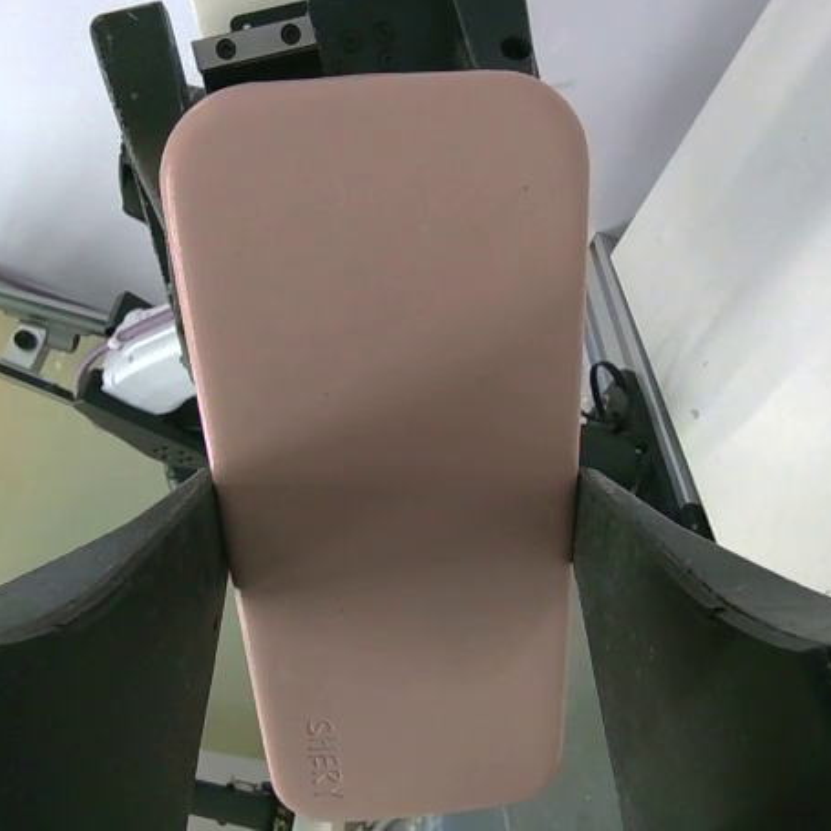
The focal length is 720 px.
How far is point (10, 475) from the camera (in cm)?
118.6
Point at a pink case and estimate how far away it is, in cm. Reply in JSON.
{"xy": [378, 236], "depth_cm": 11.6}
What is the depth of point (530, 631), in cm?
14.1
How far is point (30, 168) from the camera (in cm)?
70.3
